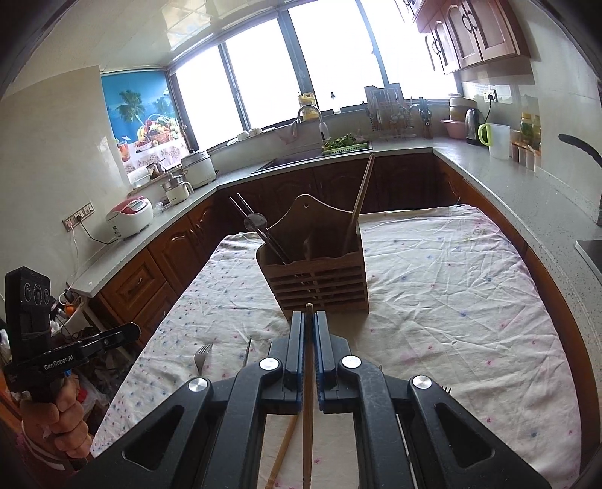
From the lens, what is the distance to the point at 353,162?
3.958ft

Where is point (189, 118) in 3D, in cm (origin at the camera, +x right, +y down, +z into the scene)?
(-125.0, -149.1, 191.5)

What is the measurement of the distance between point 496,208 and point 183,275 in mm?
1468

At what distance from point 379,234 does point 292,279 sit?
0.295m

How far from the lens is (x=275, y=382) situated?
7.4 centimetres

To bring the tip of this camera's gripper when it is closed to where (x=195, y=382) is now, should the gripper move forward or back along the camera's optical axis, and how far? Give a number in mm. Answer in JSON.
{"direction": "back", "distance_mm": 64}

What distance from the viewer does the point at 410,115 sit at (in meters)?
1.229

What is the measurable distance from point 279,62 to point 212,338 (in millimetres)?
2172

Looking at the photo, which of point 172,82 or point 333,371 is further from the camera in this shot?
point 172,82

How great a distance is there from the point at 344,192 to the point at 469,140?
0.872 metres

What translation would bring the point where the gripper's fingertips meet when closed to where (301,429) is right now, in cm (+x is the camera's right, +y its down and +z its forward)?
(-0.6, 17.0, 9.4)

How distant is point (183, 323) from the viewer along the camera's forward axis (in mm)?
439

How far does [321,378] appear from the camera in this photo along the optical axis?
74mm

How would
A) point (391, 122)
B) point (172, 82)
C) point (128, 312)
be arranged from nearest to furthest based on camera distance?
point (128, 312) → point (391, 122) → point (172, 82)

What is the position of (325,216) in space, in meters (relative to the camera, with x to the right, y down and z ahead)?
(0.029, -0.061, 0.339)

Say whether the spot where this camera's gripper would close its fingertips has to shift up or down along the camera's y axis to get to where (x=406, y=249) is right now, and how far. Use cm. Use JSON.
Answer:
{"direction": "up", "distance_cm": 5.5}

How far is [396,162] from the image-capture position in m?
1.134

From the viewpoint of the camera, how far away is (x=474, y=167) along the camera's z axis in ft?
2.118

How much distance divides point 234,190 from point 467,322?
5.036 feet

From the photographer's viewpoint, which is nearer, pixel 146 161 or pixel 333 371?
pixel 333 371

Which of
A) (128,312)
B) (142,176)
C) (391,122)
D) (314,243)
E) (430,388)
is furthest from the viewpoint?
(142,176)

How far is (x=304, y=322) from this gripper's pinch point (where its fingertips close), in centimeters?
1.4

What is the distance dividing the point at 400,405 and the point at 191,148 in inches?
105.32

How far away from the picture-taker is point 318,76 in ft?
4.935

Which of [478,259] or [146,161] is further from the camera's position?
[146,161]

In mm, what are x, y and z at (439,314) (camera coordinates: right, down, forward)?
(205, 87, 305)

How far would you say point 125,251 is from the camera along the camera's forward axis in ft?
3.013
